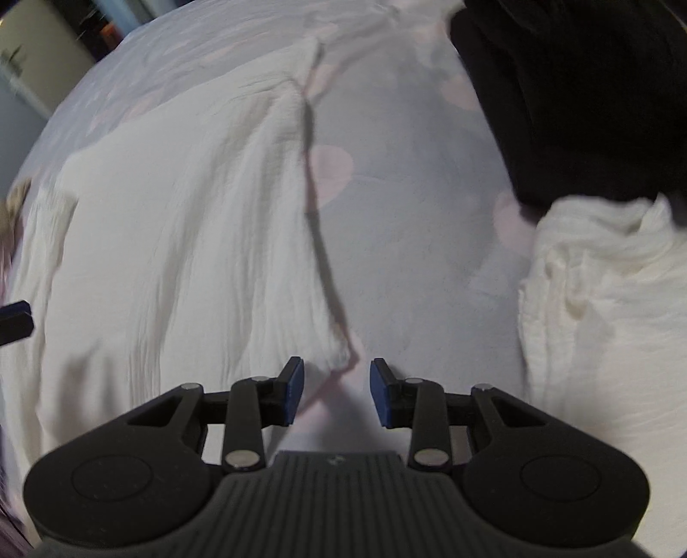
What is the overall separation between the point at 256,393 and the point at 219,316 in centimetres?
13.9

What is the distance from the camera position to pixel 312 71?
29.8 cm

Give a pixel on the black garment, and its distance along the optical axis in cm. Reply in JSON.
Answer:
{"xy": [580, 95], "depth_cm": 10.1}

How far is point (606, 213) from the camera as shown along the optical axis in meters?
0.124

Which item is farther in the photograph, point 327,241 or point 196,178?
point 196,178

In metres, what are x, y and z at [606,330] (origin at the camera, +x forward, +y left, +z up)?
(0.114, -0.127, -0.020)

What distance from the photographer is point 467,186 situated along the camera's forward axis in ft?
0.669

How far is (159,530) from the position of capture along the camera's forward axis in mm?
34

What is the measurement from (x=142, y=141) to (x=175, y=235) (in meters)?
0.218

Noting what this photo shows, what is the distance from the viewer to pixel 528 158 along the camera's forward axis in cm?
15.5

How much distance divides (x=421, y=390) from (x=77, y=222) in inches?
18.08

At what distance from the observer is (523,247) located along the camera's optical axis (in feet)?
0.588

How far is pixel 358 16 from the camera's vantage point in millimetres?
340

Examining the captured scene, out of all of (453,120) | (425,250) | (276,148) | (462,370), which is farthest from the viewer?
(276,148)

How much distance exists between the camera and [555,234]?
133 millimetres

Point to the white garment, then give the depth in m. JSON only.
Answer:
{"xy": [193, 241], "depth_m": 0.244}

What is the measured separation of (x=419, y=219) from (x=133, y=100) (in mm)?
580

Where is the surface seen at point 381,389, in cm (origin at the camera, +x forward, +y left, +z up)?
(10.5, -1.4, -3.4)

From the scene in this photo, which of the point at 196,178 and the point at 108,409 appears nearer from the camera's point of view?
the point at 108,409
